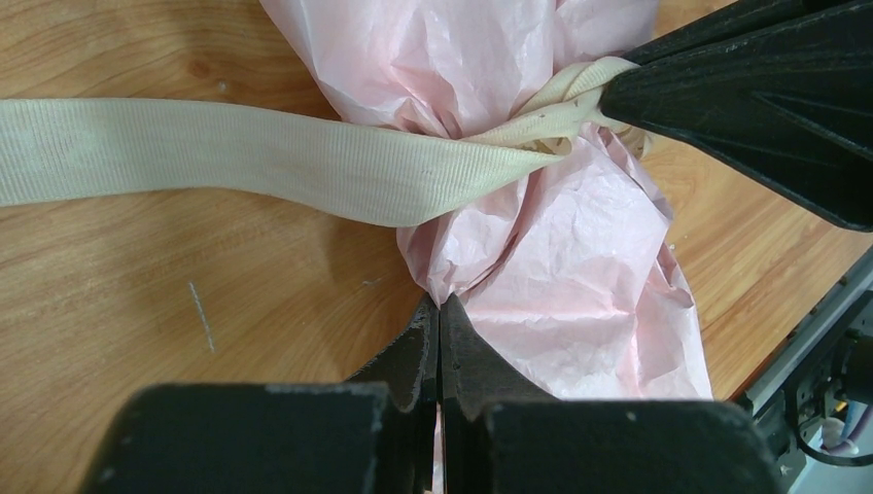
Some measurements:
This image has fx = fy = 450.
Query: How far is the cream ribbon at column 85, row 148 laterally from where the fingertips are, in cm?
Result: 9.2 cm left
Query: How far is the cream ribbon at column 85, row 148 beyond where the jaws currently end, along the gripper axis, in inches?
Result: 0.5 in
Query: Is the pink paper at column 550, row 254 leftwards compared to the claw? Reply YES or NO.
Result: NO
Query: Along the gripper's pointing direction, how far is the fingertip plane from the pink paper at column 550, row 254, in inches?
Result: 0.2 in
